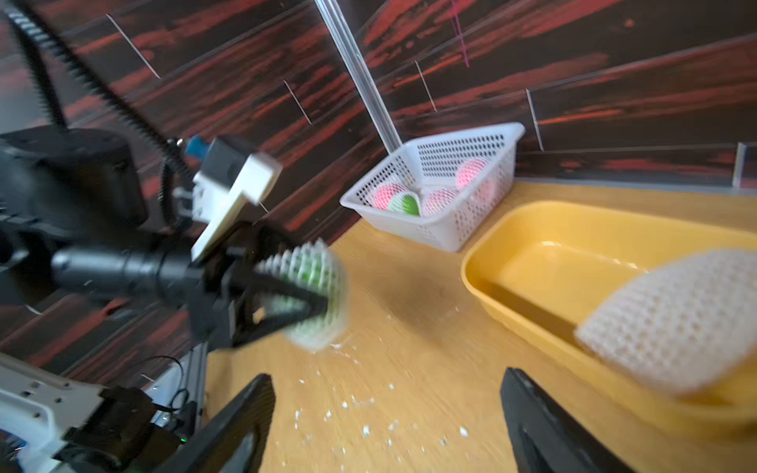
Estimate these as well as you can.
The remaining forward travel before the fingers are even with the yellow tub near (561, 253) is 10 inches.
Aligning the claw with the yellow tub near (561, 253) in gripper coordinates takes 9 inches to the right and 4 inches down.
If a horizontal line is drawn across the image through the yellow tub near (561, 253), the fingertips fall below it.
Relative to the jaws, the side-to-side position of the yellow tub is 9 inches to the right.
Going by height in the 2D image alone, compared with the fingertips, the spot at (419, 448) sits lower.
